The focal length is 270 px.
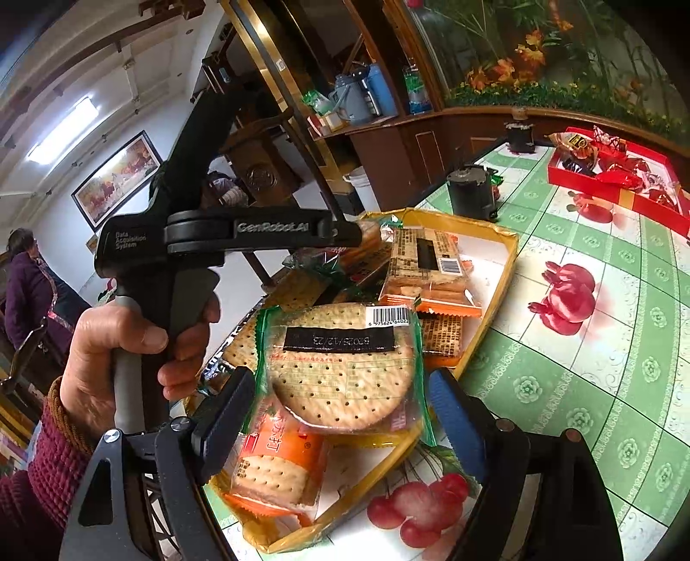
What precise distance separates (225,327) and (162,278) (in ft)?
6.323

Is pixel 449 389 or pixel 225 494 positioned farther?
pixel 225 494

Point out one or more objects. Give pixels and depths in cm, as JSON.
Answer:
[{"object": "orange cracker pack", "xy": [280, 465], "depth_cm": 12.3}]

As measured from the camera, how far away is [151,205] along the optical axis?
0.322ft

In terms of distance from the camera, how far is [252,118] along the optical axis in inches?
112.29

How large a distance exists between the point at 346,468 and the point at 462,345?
0.118 meters

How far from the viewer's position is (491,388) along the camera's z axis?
0.513 ft

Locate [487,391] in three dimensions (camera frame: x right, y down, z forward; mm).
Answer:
(103, 65, 156)

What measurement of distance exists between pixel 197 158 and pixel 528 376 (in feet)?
0.808

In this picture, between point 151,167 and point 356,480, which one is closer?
point 356,480

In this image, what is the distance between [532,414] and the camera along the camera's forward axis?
0.128 meters

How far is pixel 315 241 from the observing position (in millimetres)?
135

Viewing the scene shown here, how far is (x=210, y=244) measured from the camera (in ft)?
0.352

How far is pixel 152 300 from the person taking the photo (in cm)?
11.7

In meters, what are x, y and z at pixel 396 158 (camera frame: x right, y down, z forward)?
(0.315, -0.794, 1.338)

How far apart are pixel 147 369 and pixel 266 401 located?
7.6cm

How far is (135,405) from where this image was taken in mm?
115

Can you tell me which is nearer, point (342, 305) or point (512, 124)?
point (342, 305)
